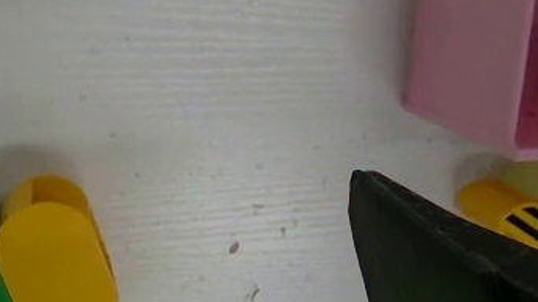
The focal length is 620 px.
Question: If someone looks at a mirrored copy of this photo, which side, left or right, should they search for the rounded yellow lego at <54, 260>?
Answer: right

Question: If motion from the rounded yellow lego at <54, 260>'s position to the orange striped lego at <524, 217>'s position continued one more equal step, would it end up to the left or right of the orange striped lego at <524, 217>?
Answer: right

